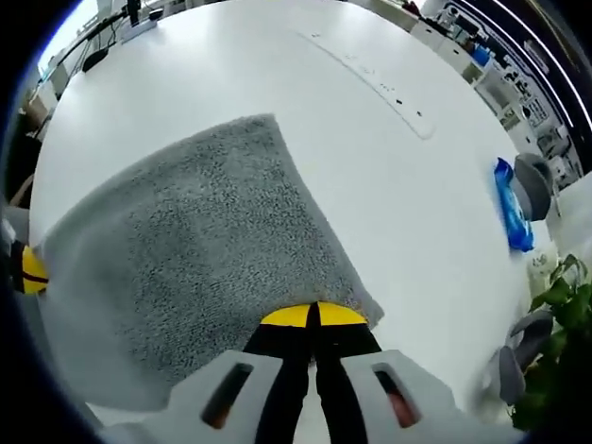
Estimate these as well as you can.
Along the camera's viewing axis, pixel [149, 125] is 141 mm out.
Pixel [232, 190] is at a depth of 135 mm.
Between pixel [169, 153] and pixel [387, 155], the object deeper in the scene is pixel [387, 155].
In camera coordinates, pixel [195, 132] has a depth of 146 mm.
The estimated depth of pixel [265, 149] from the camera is 151 mm.
